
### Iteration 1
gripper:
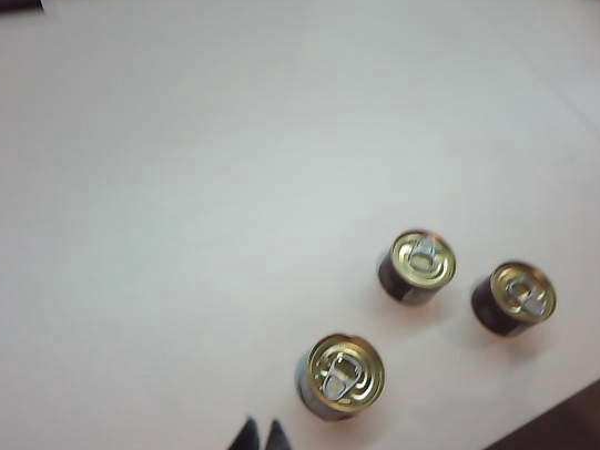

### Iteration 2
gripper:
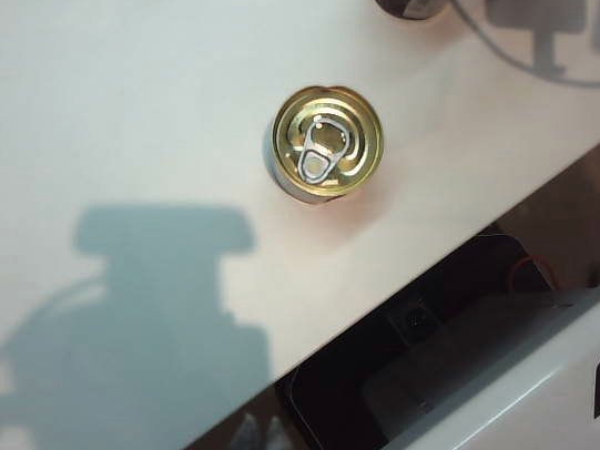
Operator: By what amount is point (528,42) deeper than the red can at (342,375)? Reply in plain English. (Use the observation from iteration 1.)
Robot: Approximately 32.1cm.
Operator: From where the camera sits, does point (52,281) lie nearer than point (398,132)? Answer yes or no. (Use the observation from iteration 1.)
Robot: Yes
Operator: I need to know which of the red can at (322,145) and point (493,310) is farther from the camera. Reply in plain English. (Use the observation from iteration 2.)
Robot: The farther one is point (493,310).
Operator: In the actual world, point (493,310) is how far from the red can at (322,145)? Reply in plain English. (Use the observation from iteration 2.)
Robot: 69.5cm
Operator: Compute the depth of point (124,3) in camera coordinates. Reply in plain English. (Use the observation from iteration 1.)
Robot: It's 56.6cm away.
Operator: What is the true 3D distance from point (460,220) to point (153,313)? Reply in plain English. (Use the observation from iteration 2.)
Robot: Close to 17.5cm.
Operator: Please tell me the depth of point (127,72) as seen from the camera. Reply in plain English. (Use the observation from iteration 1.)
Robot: Its depth is about 50.8cm.
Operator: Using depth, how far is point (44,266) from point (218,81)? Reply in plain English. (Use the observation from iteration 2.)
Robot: Approximately 13.2cm.
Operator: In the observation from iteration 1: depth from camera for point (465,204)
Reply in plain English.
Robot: I'd say 48.4cm.
